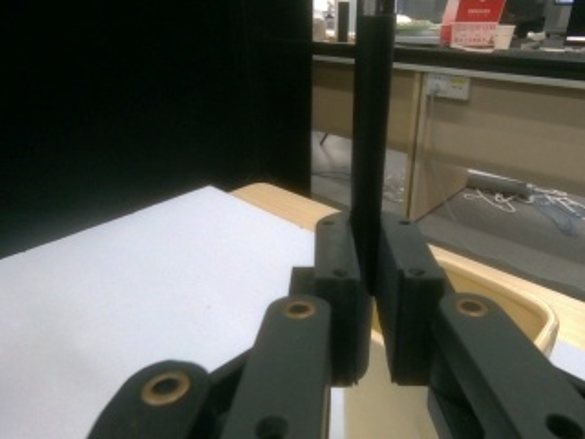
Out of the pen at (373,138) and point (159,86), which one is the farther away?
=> point (159,86)
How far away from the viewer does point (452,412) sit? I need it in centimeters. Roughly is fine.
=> 7
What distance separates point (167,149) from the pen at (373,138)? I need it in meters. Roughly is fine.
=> 1.04
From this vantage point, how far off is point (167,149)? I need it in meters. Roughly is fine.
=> 1.06
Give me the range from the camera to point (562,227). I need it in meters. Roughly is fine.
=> 1.67
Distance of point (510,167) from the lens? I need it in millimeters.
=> 1367
